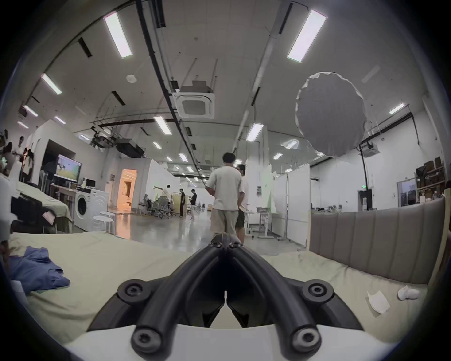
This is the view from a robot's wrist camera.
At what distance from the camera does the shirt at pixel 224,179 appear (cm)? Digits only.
202.7
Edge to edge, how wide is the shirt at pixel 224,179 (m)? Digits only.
0.528
